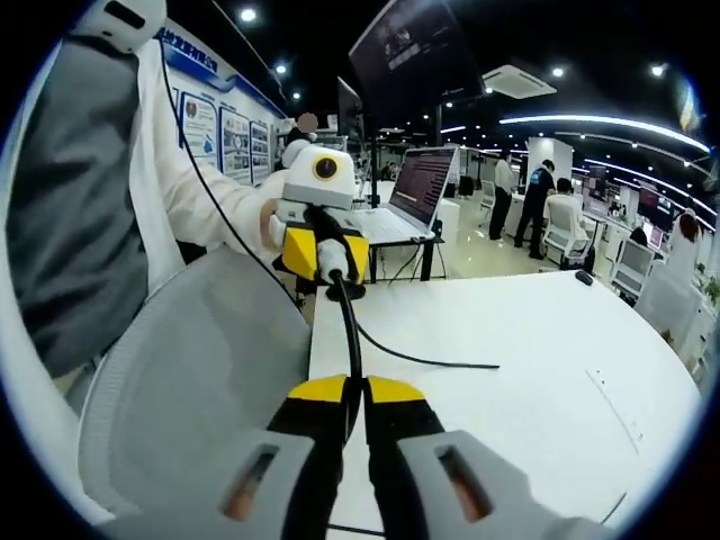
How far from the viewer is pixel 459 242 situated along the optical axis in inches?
131.37

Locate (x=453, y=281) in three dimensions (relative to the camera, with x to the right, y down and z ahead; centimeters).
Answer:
(28.2, 3.3, 67.5)

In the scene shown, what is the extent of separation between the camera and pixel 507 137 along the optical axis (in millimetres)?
4319

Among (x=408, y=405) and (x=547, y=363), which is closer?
(x=408, y=405)

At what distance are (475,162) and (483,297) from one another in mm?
5813

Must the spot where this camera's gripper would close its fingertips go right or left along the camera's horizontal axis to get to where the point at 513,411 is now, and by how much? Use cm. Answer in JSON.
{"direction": "right", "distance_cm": 24.6}

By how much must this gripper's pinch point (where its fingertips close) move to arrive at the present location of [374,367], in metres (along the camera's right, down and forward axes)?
(0.020, 0.108, 0.269)

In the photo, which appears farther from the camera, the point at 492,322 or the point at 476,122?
the point at 476,122

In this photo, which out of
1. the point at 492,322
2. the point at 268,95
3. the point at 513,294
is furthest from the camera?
the point at 268,95

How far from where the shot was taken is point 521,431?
0.24 meters

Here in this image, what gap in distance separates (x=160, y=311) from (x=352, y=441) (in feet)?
0.94

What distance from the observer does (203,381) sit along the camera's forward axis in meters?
0.20

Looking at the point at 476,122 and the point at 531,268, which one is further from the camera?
the point at 476,122

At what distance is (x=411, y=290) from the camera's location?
631 mm

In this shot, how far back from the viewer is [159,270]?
19.8 centimetres

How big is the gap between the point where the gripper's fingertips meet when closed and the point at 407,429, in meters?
0.06

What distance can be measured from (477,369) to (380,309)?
26.3 centimetres

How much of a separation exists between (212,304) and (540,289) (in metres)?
0.87

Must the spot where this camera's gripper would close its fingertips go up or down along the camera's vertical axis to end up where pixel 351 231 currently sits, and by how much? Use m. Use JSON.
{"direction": "up", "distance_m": 0.096}

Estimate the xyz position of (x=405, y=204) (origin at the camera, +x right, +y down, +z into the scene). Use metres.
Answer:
(0.146, -0.216, 0.735)

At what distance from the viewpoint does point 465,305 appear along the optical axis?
56.6cm

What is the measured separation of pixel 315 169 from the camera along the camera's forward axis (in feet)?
0.74

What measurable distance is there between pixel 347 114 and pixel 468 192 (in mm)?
5055

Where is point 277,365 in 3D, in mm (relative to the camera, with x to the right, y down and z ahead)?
(-131, 149, 338)

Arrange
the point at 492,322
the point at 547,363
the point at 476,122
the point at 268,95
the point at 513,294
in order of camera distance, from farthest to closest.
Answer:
the point at 476,122 > the point at 268,95 > the point at 513,294 > the point at 492,322 > the point at 547,363

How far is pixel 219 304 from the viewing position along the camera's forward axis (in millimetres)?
274

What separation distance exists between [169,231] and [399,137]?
5207 mm
